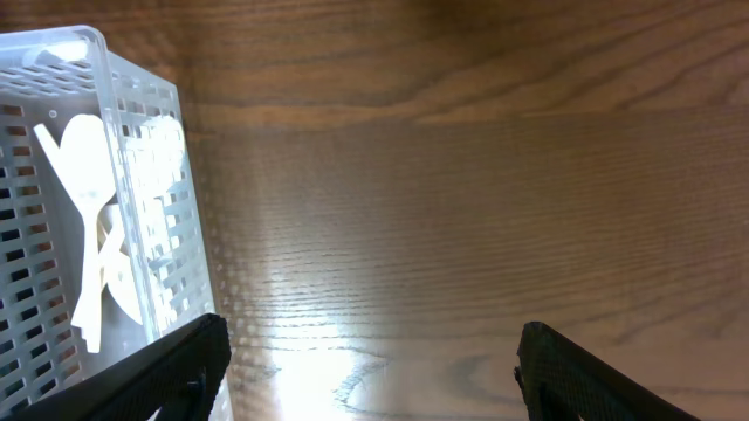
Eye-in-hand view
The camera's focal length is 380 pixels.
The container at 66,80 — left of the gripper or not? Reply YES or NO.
YES
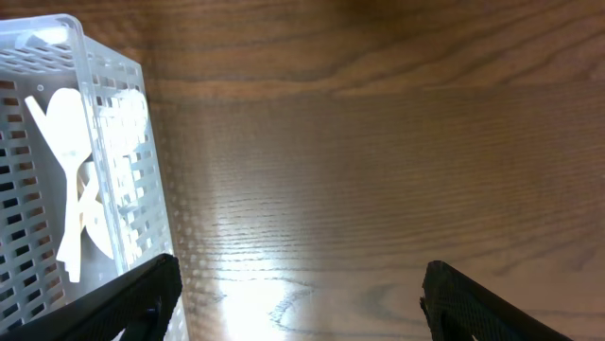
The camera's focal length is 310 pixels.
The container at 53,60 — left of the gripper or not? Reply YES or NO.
YES
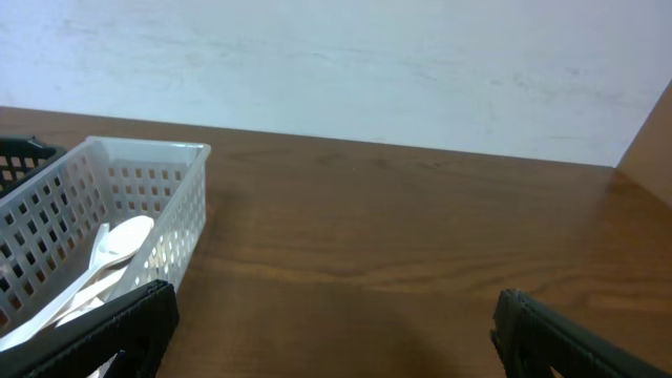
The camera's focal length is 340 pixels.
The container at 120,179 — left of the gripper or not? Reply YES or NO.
YES
